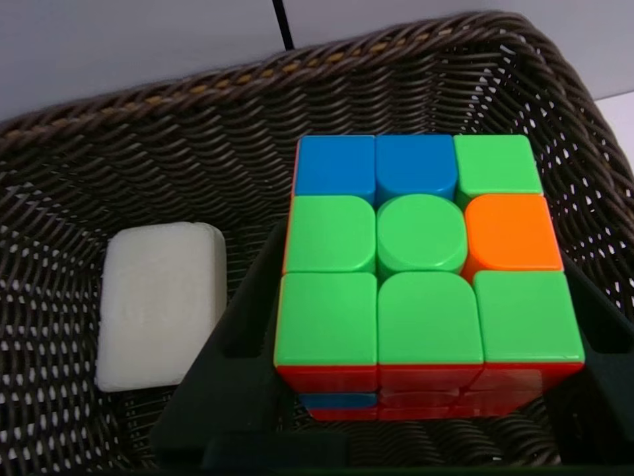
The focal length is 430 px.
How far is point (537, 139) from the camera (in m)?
0.21
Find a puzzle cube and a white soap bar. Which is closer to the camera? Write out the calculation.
Puzzle cube: pixel (419, 264), depth ≈ 8.8 cm
White soap bar: pixel (160, 303), depth ≈ 22.9 cm
Comparison: 8.8 < 22.9
Closer to the camera: puzzle cube
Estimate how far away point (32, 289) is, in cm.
20.9
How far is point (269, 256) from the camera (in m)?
0.11
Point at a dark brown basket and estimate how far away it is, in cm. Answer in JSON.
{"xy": [50, 166], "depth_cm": 20.0}
